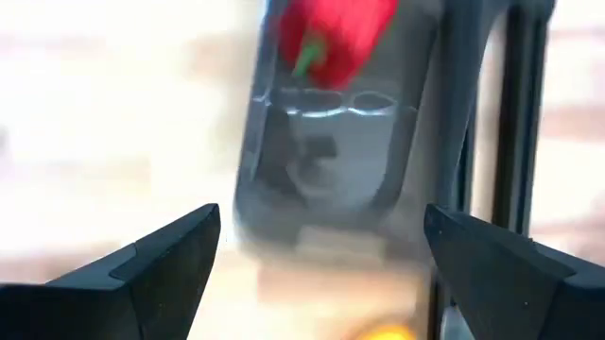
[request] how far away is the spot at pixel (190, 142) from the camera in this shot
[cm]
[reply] 24.5
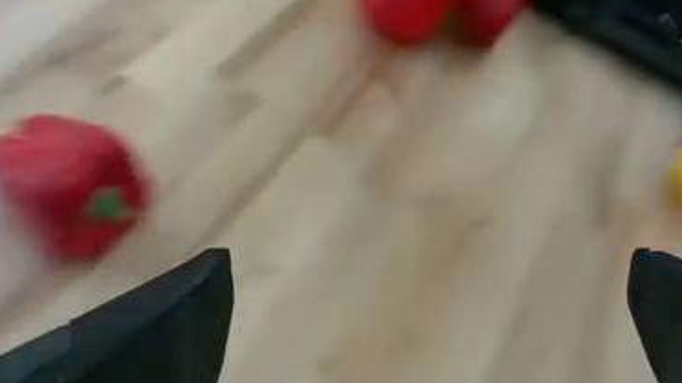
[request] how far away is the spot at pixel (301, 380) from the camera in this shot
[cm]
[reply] 32.8
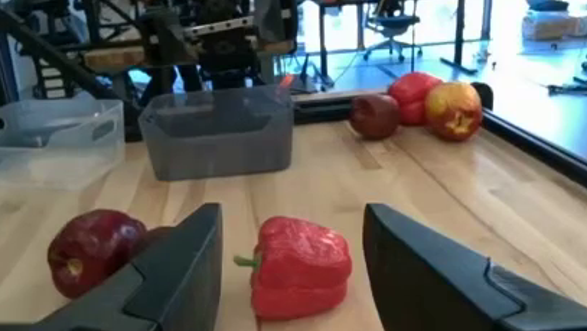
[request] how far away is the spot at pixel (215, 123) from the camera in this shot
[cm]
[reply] 62.3
